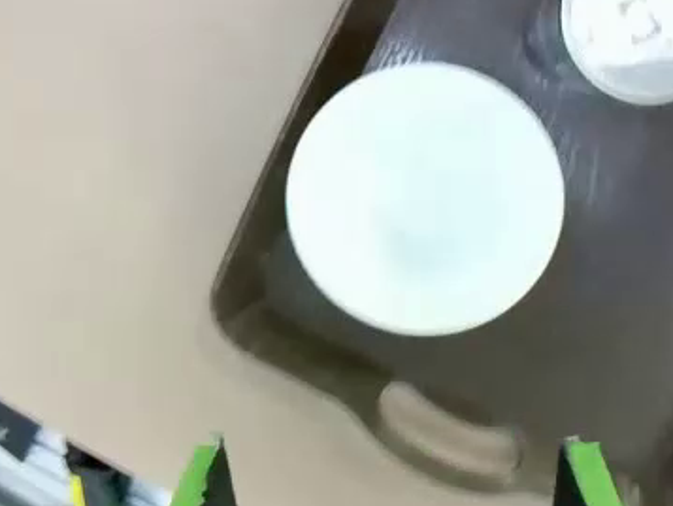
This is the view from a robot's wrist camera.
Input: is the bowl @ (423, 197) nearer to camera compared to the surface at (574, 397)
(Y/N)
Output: Y.
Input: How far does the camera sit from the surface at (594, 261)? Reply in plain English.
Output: The distance from the camera to the surface at (594, 261) is 12.8 inches.
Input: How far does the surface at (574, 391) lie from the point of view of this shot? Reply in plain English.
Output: The depth of the surface at (574, 391) is 13.6 inches.
